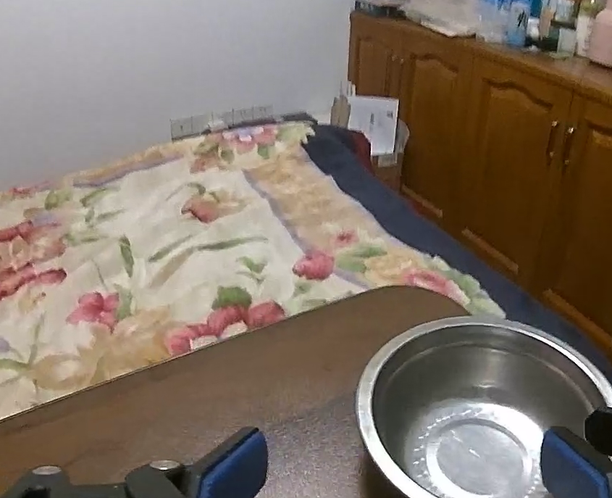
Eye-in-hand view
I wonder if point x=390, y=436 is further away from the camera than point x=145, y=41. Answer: no
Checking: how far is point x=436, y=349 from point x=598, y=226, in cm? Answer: 114.8
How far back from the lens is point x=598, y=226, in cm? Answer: 121.2
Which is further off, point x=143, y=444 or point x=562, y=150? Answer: point x=562, y=150
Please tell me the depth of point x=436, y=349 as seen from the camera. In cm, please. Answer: 27.7
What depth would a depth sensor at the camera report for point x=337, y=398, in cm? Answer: 29.7
